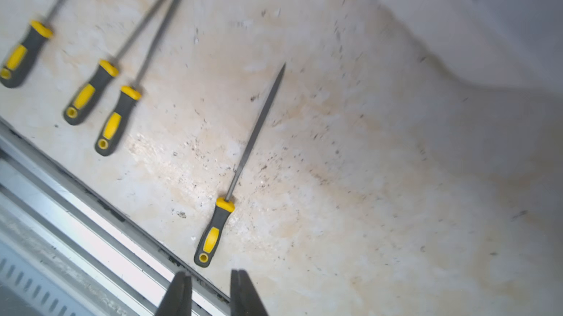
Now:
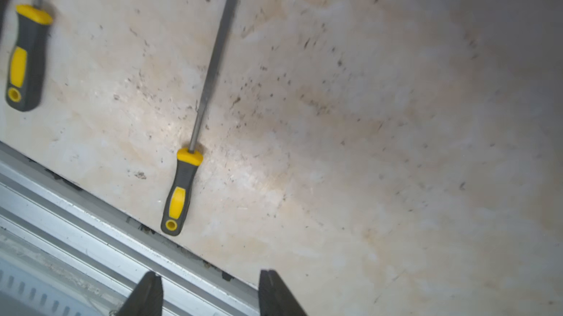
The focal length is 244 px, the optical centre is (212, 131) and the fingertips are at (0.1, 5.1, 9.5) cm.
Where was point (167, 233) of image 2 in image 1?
[198, 264]
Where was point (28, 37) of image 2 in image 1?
[124, 106]
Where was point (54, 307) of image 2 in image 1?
out of view
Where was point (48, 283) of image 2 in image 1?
[80, 302]
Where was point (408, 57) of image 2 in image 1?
[383, 154]
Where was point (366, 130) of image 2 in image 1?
[354, 200]
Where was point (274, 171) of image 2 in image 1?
[287, 223]
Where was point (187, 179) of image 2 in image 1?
[221, 222]
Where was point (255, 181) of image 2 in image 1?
[271, 229]
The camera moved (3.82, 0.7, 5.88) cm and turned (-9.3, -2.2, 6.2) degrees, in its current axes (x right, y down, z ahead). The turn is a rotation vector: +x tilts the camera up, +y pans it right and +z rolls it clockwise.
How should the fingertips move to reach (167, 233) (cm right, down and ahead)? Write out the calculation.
Same point in image 1: (198, 264)
Lens distortion: small
With the camera's turn undone = (198, 264) rotated by (9.3, 2.2, -6.2) degrees = (219, 217)
Shift in x = 219 - 167 = 52 px
Pixels from centre = 219 - 212 = 7 px
Depth = (focal length * move right - pixels from centre * move ahead) / shift = (244 * 3.82 - 7 * 5.88) / 52 = (932.08 - 41.16) / 52 = 890.92 / 52 = 17.1 cm
Right of the camera: about -3.2 cm
Down from the camera: about 6.7 cm
Offset = (right, down, depth) - fingertips = (-3.2, 6.7, 17.1) - (0.1, 5.1, 9.5) = (-3.3, 1.6, 7.6) cm
Between the fingers? no
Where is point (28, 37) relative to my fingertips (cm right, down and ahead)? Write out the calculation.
Same point in image 1: (124, 106)
Lens distortion: small
With the camera's turn undone = (124, 106) rotated by (9.3, 2.2, -6.2) degrees = (128, 75)
Shift in x = 128 - 28 = 100 px
Pixels from centre = 128 - 212 = -84 px
Depth = (focal length * move right - pixels from centre * move ahead) / shift = (244 * 3.82 - (-84) * 5.88) / 100 = (932.08 - (-493.92)) / 100 = 1426 / 100 = 14.3 cm
Right of the camera: about -10.8 cm
Down from the camera: about -5.2 cm
Offset = (right, down, depth) - fingertips = (-10.8, -5.2, 14.3) - (0.1, 5.1, 9.5) = (-10.9, -10.3, 4.8) cm
Between the fingers? no
